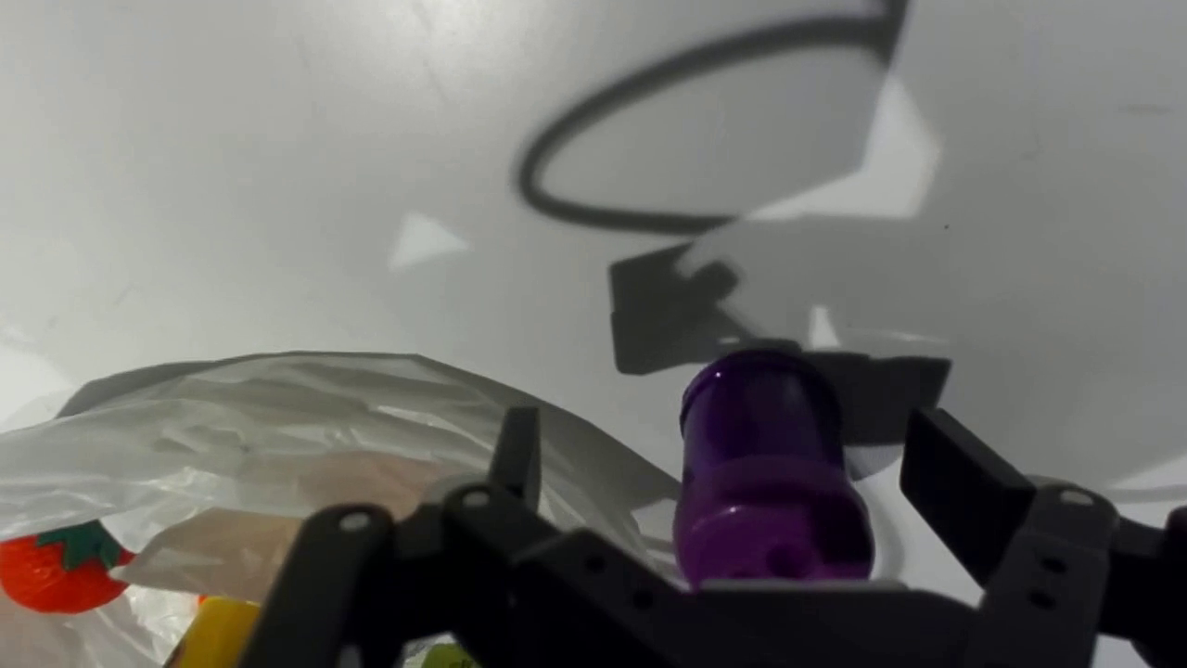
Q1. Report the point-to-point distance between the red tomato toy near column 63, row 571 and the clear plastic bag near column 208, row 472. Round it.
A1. 11 centimeters

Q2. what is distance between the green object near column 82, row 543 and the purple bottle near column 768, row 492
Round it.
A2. 24 centimeters

